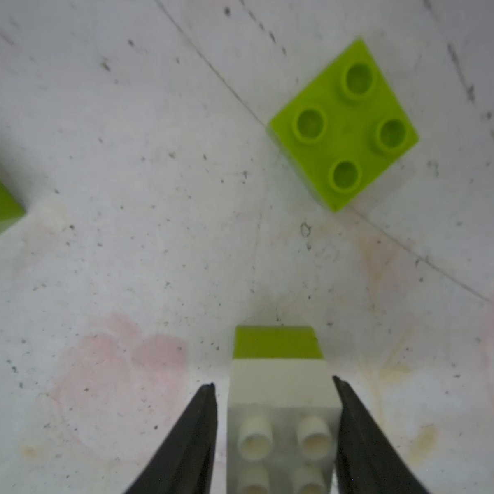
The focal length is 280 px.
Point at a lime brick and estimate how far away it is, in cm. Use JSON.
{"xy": [259, 342], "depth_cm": 10.3}
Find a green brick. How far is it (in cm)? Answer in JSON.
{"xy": [344, 131], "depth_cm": 7.9}
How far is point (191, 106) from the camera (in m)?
0.09
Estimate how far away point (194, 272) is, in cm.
10.6
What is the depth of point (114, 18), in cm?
8.5
